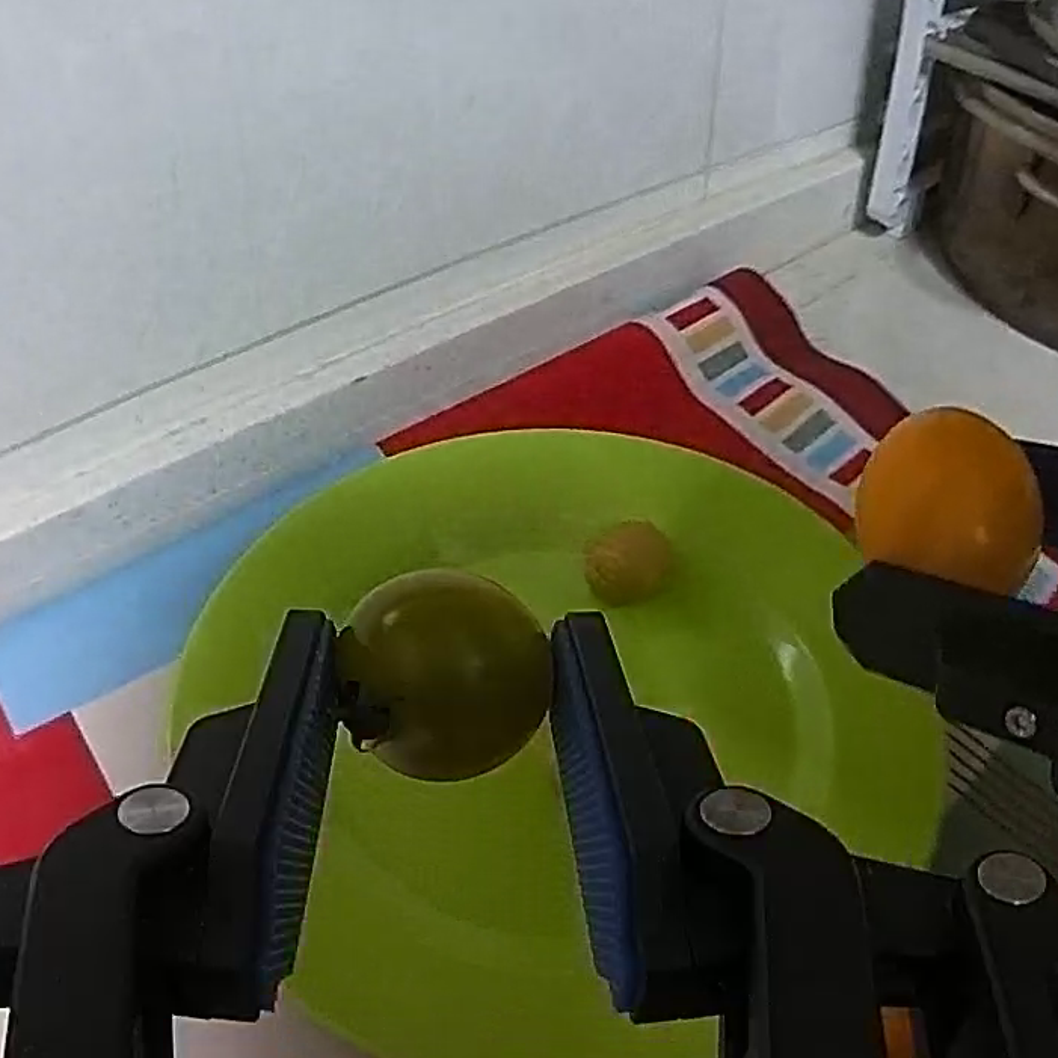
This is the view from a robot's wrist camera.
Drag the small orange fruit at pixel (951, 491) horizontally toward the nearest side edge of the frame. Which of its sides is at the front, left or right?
right

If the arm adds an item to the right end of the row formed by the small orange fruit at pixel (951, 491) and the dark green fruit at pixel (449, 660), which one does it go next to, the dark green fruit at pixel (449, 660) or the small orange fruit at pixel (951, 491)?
the small orange fruit

